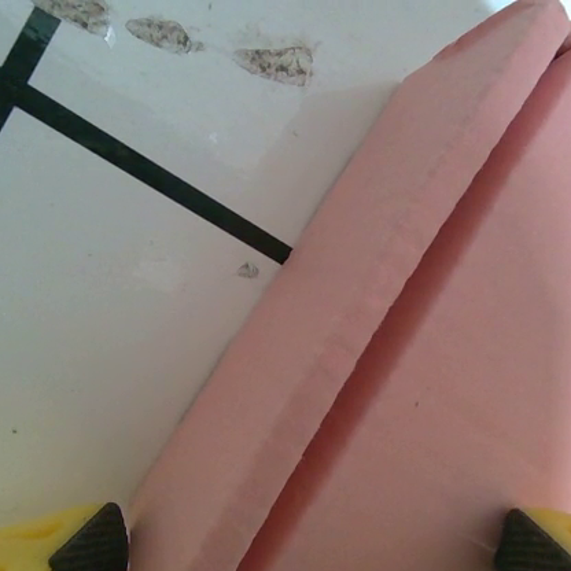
Question: My camera shows the box at <486, 345>; should I move up or down in this frame to point straight at it?
Answer: Up.

Question: From the jaws, how far left or right is the box at <486, 345>?
Answer: Right 2.6 cm.

Question: Checking: how far is the box at <486, 345> from my camera right now?
Answer: 8.3 cm.

